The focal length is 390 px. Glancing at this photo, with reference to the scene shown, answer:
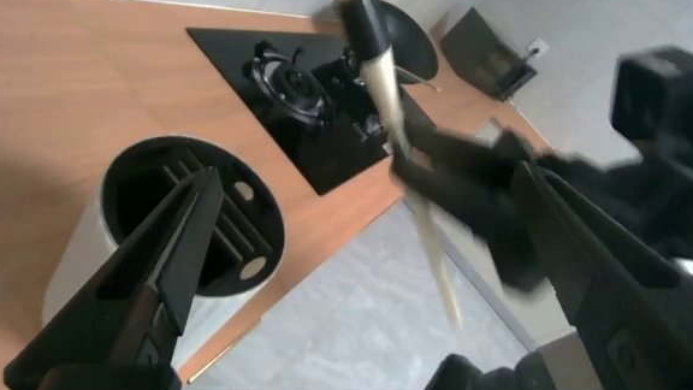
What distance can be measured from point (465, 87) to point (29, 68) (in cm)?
142.8

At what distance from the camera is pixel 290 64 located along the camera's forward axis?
0.899 meters

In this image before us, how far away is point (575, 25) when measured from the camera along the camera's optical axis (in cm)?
170.4

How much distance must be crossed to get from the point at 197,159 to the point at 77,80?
0.348 metres

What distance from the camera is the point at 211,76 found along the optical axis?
71.7 centimetres

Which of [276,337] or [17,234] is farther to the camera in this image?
[276,337]

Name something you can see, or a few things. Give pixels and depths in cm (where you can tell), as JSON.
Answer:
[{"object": "black cooktop", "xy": [292, 88], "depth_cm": 85.9}, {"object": "knife", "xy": [373, 48]}, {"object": "holder", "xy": [138, 196], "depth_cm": 26.3}]

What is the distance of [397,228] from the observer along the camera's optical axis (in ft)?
7.371

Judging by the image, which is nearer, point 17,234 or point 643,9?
point 17,234

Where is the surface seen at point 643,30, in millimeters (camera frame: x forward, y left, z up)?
(1608, -1237, 684)

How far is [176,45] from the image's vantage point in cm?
70.4

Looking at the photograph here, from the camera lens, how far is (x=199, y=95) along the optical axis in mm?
665

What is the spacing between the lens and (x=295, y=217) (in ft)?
2.114

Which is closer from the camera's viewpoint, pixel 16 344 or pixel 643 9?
pixel 16 344

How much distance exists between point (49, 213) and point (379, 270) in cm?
170.4

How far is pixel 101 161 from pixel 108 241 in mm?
287

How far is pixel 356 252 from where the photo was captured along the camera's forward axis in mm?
1923

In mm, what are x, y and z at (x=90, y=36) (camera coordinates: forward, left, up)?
(575, 388, 240)
